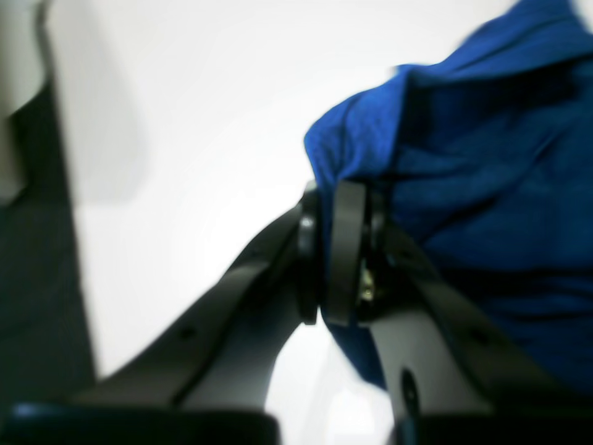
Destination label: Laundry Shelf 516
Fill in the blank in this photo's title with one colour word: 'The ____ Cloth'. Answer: Blue
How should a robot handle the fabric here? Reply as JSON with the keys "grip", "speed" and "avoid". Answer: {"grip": "pinch a fold gently but firmly", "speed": "slow and smooth", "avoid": "snagging or yanking the cloth"}
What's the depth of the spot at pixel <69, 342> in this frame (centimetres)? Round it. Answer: 31
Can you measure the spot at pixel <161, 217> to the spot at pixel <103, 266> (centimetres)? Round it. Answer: 7
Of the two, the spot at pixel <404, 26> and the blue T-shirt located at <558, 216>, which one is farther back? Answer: spot at pixel <404, 26>
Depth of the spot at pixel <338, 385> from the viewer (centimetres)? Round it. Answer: 21
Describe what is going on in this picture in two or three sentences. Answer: Black gripper fingers are at the edge of a piece of rumpled blue fabric, which fills much of the right side. The surface behind it is plain and white. A blurry dark shape with pale spots runs down the left edge.
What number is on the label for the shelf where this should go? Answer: Shelf 516
